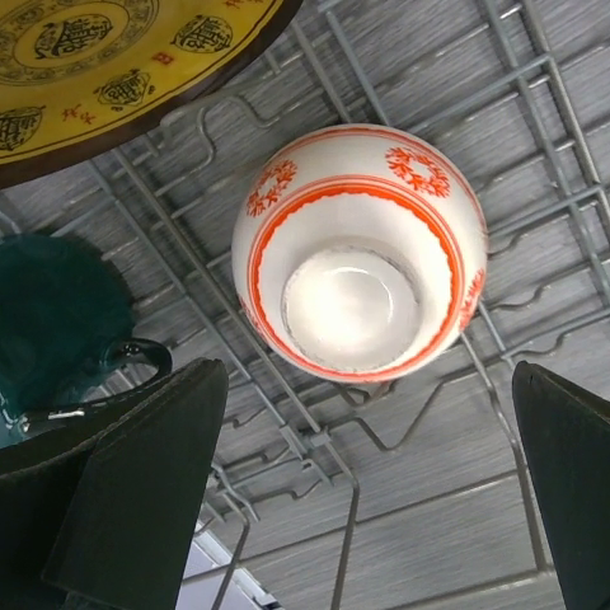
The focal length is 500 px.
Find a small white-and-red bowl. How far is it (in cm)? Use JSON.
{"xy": [360, 240], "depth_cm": 16.7}
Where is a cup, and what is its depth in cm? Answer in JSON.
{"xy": [52, 314], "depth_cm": 21.7}
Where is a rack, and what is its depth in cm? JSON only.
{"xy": [304, 437], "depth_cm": 29.2}
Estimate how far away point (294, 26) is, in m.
0.201
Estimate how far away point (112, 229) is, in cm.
24.9
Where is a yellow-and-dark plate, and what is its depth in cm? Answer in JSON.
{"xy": [75, 76], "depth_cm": 17.1}
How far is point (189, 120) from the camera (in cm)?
22.5
